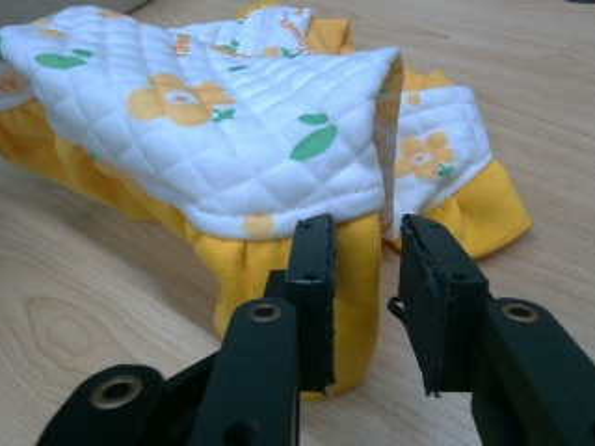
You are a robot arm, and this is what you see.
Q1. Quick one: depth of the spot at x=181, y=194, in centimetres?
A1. It's 11.2 cm away.

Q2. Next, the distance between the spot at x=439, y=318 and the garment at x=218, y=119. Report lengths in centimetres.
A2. roughly 8.3 cm

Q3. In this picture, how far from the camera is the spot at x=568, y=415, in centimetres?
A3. About 4.5 cm.

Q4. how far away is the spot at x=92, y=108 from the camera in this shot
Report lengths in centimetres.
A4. The depth is 12.4 cm.

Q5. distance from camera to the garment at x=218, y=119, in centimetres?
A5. Maybe 11.9 cm.

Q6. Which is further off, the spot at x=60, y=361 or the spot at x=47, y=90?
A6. The spot at x=60, y=361 is the farther one.

